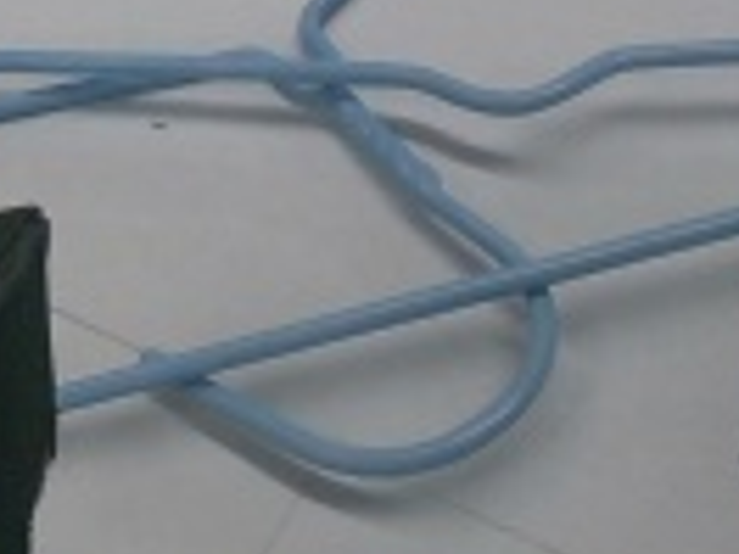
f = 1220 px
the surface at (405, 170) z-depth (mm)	212
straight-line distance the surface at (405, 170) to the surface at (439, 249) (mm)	16
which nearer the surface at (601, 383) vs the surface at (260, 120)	surface at (601, 383)
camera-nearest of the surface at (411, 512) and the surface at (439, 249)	surface at (411, 512)
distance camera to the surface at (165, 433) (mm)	191
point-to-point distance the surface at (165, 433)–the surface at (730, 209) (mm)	98
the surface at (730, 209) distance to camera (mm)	201
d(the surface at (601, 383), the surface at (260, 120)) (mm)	83
